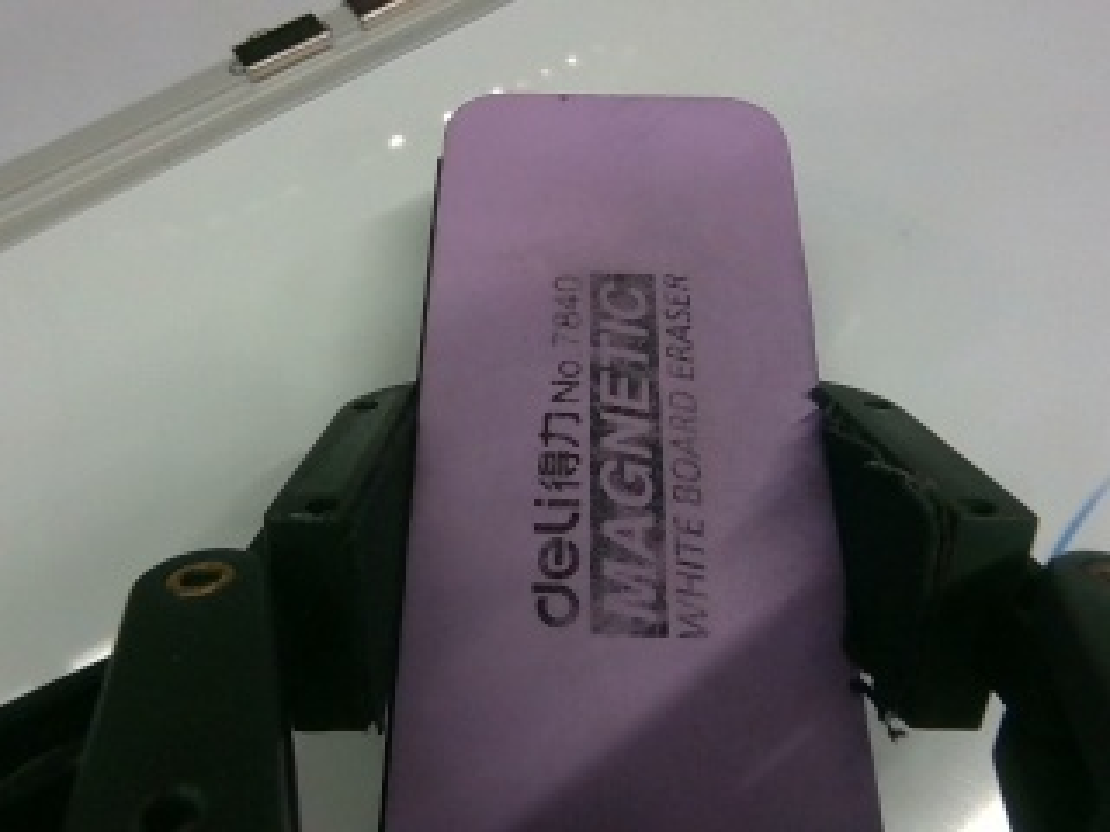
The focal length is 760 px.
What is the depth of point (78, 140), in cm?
14.5
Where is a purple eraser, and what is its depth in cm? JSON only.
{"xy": [626, 702], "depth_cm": 7.5}
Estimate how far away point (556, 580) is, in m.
0.079
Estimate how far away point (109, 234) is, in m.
0.138
